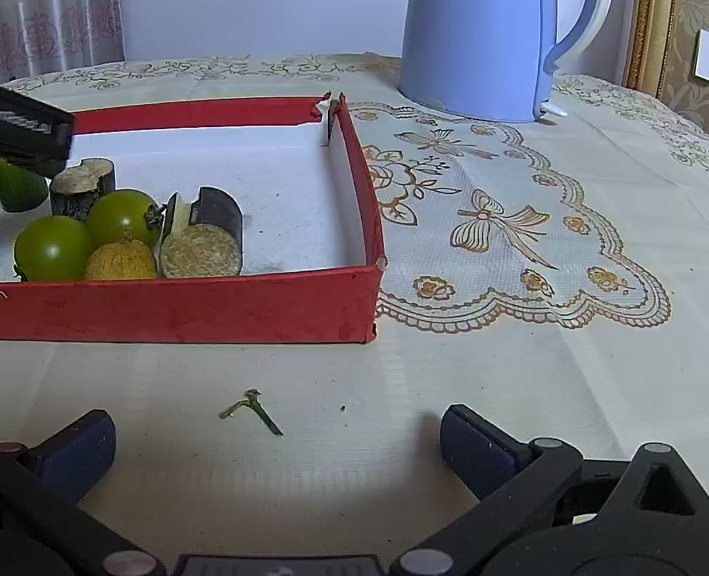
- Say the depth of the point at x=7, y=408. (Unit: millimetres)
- 145 mm
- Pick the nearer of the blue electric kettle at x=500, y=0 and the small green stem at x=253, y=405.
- the small green stem
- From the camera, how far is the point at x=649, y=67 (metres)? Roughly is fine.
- 0.73 m
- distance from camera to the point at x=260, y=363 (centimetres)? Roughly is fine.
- 18 cm
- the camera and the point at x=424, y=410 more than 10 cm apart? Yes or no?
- yes
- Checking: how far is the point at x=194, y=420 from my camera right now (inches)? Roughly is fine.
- 6 in
